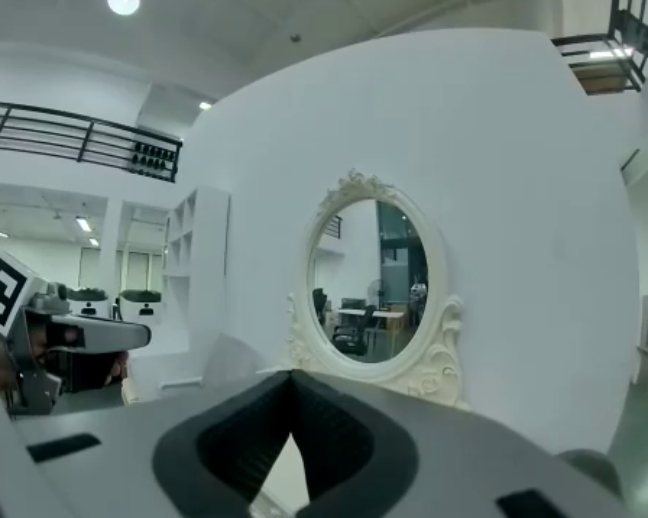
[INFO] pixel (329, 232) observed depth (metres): 0.85
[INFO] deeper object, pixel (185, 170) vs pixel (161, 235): pixel (161, 235)
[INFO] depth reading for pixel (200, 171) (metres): 2.08
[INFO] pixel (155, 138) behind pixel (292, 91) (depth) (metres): 1.54
